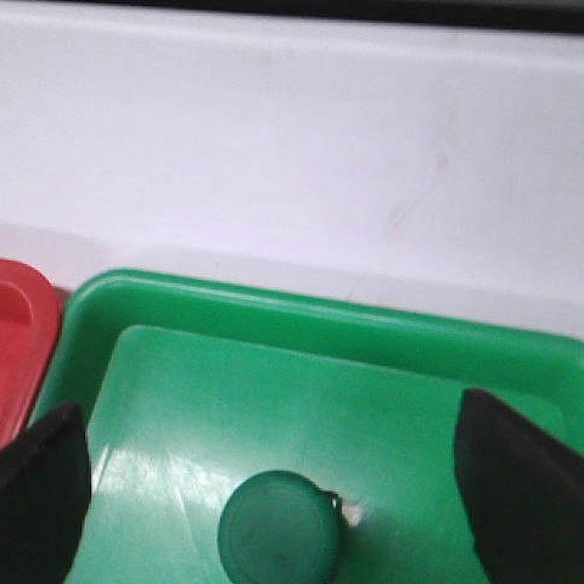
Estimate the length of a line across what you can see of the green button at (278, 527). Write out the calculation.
True size: about 3.7 cm
Edge pixels: (219, 527), (340, 527)
Size in the image = 340 - 219 = 121 px
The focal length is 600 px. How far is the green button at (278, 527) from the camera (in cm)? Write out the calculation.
Depth = focal length * true size / size in the image = 600 * 3.7 / 121 = 18.3 cm
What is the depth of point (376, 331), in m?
0.260
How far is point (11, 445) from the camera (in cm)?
9.5
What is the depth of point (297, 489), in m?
0.188
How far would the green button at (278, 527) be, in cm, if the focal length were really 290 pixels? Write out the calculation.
Depth = focal length * true size / size in the image = 290 * 3.7 / 121 = 8.9 cm
